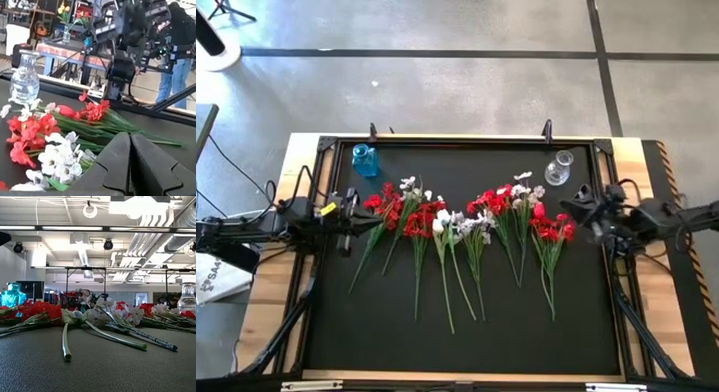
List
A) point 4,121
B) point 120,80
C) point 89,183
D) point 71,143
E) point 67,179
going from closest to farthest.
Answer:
point 89,183 → point 67,179 → point 71,143 → point 4,121 → point 120,80

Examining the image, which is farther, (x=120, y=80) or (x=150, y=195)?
(x=120, y=80)

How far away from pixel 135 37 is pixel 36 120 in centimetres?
31.5

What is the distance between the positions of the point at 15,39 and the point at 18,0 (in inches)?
28.60

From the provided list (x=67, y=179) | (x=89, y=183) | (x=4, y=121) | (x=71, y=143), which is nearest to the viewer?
(x=89, y=183)

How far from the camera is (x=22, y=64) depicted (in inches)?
24.05

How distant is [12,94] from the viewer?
2.044ft

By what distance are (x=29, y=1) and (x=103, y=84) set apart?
412.6 cm

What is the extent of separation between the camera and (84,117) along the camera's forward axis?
0.581m

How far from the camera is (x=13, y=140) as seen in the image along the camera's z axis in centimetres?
43.3

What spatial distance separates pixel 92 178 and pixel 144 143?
0.105 feet

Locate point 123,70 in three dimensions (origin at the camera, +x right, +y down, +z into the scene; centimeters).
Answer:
(7.8, -8.2, 71.8)

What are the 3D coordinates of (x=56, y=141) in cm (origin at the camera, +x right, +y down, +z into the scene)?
(-7.0, 7.4, 40.6)

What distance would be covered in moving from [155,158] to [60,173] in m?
0.265

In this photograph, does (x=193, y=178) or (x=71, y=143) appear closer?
(x=193, y=178)

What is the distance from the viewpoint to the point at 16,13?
452.3 cm

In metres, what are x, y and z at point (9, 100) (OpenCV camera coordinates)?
(-0.226, 0.006, 0.619)

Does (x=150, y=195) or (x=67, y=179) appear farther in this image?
(x=67, y=179)

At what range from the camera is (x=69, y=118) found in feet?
1.787

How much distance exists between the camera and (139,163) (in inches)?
3.25

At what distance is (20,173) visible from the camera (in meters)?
0.365

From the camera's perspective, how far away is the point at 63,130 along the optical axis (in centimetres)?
50.9

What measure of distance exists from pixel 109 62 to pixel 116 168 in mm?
671
